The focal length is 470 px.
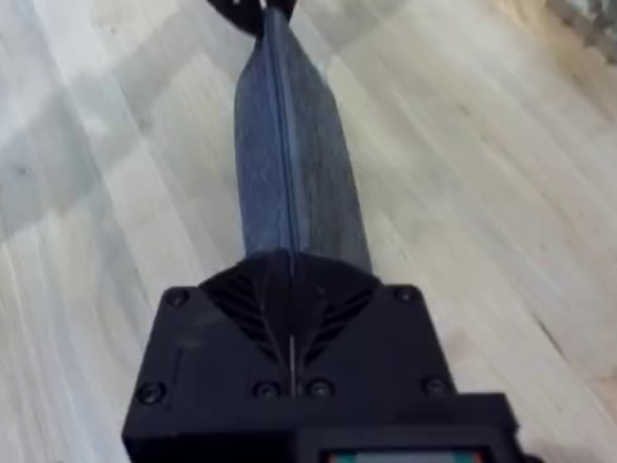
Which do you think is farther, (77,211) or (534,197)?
(77,211)

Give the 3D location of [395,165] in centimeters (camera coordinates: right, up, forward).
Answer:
(6.6, 5.1, 36.4)

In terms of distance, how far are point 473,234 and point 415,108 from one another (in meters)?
0.113

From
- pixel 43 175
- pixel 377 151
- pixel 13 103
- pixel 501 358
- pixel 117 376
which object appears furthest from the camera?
pixel 13 103

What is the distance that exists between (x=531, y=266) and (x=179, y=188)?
10.54 inches

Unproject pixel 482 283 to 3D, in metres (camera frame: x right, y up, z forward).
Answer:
(0.117, -0.035, 0.324)

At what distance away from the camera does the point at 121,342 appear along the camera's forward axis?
1.107 feet

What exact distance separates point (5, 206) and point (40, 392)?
6.50 inches

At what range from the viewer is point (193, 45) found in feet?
1.418

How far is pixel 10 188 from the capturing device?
398 millimetres

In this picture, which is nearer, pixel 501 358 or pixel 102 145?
pixel 501 358

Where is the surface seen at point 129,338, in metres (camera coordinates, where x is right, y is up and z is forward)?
(-0.130, -0.078, 0.338)

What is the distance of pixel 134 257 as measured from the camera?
0.361m

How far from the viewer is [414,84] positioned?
388mm

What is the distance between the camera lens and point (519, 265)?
0.326 meters

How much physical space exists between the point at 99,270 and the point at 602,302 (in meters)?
0.355

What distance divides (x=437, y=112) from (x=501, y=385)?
206 mm

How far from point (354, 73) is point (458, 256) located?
0.177 m

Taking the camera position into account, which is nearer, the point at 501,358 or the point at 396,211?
the point at 501,358

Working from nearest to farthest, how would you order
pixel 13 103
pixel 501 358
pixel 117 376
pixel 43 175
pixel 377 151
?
pixel 501 358 < pixel 117 376 < pixel 377 151 < pixel 43 175 < pixel 13 103

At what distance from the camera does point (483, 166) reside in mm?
355

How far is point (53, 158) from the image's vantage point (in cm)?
40.5

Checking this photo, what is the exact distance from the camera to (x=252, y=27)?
1.017ft
